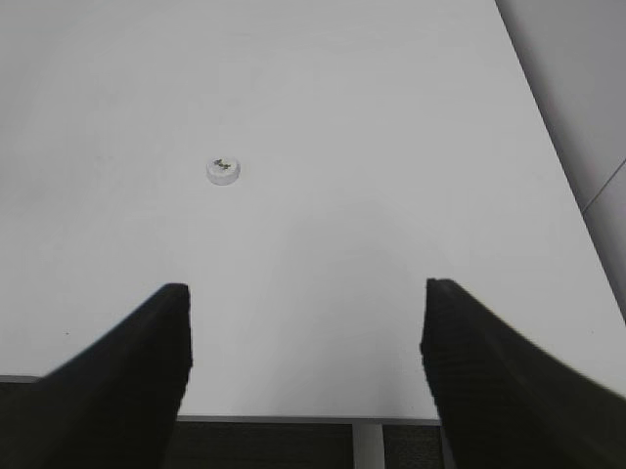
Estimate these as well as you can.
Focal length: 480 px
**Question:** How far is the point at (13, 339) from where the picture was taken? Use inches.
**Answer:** Maybe 13.9 inches.

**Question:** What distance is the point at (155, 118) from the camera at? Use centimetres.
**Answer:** I'd estimate 48.9 centimetres.

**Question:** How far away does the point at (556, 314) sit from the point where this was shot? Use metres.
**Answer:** Approximately 0.386 metres.

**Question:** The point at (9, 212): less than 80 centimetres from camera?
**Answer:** Yes

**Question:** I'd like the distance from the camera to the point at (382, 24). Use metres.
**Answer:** 0.606 metres.

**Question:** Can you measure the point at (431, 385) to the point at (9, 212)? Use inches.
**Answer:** 16.5 inches

